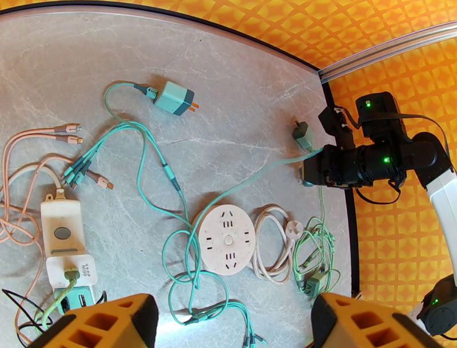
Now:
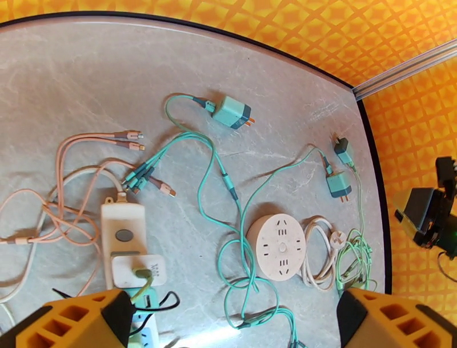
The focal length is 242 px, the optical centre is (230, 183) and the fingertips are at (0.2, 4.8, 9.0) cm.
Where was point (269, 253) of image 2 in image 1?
[213, 247]
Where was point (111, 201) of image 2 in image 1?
[51, 198]
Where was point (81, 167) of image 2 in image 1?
[24, 165]
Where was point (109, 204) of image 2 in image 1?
[48, 202]
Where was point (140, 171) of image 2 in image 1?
[77, 166]
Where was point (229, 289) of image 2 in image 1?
[173, 284]
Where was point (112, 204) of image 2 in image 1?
[50, 202]
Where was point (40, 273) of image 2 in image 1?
out of view
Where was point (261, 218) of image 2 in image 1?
[205, 210]
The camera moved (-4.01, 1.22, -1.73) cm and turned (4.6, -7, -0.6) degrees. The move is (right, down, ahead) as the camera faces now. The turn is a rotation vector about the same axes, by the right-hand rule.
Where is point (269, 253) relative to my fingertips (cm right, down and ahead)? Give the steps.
Same point in image 1: (213, 247)
Lens distortion: small, but the point shifts too little to triangulate reliably
Estimated depth ≈ 32.4 cm
Right of the camera ≈ 5.5 cm
Down from the camera ≈ 9.8 cm
Offset = (right, down, depth) - fingertips = (5.5, 9.8, 32.4) - (0.2, 4.8, 9.0) = (5.3, 5.0, 23.4) cm
Is that point where the fingertips would close? no
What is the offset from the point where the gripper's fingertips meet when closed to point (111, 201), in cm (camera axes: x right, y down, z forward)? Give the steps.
Same point in image 1: (51, 198)
Lens distortion: too large to triangulate
Estimated depth ≈ 25.3 cm
Right of the camera ≈ -13.8 cm
Down from the camera ≈ 2.0 cm
Offset = (right, down, depth) - fingertips = (-13.8, 2.0, 25.3) - (0.2, 4.8, 9.0) = (-14.0, -2.8, 16.3) cm
Is that point where the fingertips would close? no
